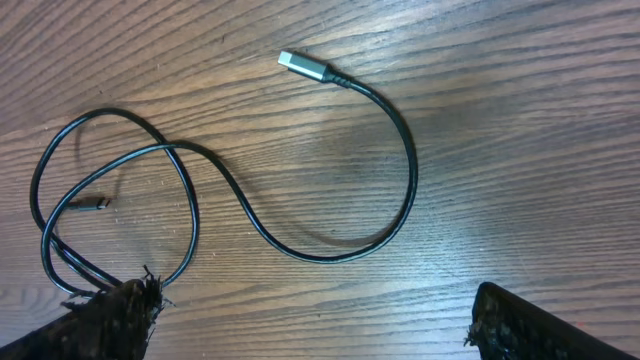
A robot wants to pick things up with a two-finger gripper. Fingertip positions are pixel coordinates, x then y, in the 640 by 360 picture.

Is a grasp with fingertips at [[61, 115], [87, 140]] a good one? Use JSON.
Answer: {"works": true}

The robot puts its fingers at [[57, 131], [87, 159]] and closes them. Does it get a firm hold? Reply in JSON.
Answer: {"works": true}

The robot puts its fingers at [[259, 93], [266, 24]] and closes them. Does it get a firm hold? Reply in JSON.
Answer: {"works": false, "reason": "misses"}

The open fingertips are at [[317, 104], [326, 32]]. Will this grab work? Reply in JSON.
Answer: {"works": true}

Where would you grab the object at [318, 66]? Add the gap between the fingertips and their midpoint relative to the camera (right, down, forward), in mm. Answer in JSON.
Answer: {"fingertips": [[315, 99], [333, 43]], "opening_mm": 33, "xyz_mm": [4, -60, 185]}

